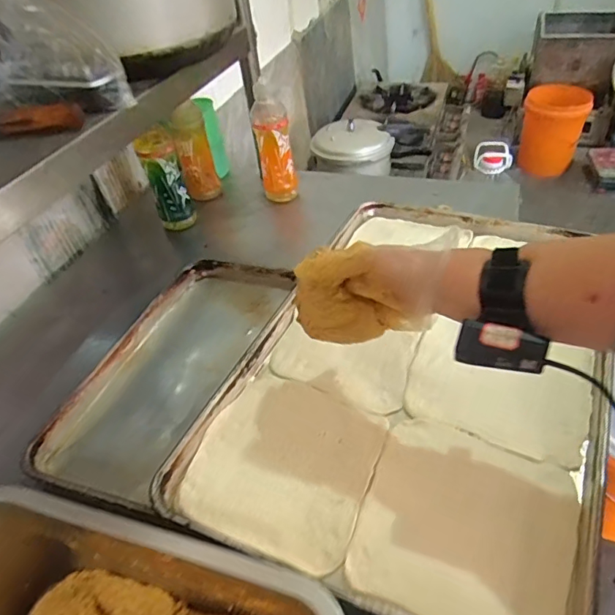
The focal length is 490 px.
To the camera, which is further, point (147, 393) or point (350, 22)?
point (350, 22)

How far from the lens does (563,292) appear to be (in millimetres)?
355

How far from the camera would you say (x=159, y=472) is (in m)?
0.492

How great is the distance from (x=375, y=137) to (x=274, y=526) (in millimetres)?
1455

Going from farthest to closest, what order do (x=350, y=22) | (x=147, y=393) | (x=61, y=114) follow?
(x=350, y=22), (x=147, y=393), (x=61, y=114)

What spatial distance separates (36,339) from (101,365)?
0.174 meters

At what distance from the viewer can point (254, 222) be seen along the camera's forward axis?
3.524 feet

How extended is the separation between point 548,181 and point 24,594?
9.014 ft

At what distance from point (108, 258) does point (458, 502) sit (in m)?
0.784

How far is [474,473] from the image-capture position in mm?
476

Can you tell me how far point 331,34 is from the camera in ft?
7.017

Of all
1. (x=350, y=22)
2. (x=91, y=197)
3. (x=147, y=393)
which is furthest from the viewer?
(x=350, y=22)

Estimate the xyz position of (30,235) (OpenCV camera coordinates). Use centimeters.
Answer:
(-48.2, -12.3, 90.7)

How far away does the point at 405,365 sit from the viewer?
0.590 m

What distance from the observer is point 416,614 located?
389 mm

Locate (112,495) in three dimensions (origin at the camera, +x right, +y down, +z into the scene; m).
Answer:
(-0.202, 0.197, 0.515)

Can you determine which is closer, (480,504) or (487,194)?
(480,504)

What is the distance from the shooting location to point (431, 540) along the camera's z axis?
42.9 cm

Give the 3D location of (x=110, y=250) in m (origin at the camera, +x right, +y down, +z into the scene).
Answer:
(-0.388, -0.109, 1.014)

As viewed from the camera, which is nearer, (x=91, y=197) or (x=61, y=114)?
(x=61, y=114)

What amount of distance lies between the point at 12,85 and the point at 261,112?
413 mm

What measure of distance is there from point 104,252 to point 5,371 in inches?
12.59

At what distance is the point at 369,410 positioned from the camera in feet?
1.793
